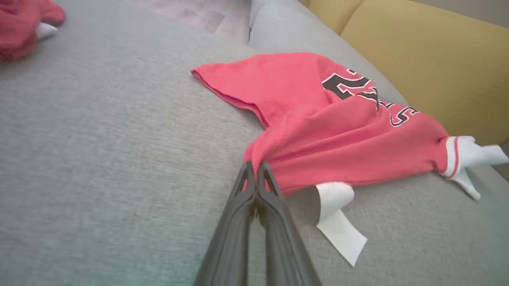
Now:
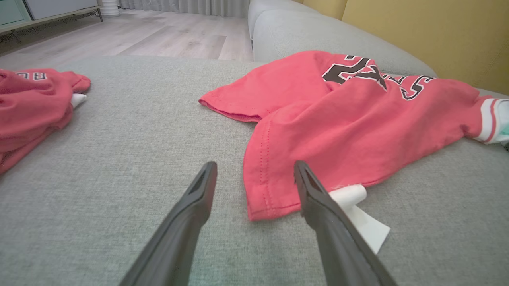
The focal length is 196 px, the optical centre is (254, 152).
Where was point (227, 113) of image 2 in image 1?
[221, 93]
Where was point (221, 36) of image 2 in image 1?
[219, 14]
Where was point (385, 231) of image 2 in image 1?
[357, 249]
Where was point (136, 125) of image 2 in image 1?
[112, 79]
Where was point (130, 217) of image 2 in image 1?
[85, 187]
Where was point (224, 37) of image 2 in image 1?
[222, 16]
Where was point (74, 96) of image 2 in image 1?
[41, 25]
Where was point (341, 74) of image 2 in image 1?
[339, 86]
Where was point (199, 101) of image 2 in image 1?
[192, 71]
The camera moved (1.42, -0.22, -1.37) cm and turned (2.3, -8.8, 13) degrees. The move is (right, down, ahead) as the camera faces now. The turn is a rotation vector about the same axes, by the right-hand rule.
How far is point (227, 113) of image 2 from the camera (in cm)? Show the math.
In image 1: (221, 93)
Lens distortion: small
Corrected for the turn = (221, 93) rotated by (-2.3, 8.8, -13) degrees = (240, 108)
Parallax in x = 240 - 227 = 13 px
Pixels from centre = 240 - 254 = -14 px
Depth = (focal length * move right - pixels from centre * move ahead) / parallax = (196 * 1.42 - (-14) * (-1.37)) / 13 = (278.32 - 19.18) / 13 = 259.14 / 13 = 19.9 cm
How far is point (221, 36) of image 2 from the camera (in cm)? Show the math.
In image 1: (219, 14)
Lens distortion: small
Corrected for the turn = (219, 14) rotated by (-2.3, 8.8, -13) degrees = (222, 36)
Parallax in x = 222 - 221 = 1 px, too small to triangulate
Estimated depth ~ 204.3 cm
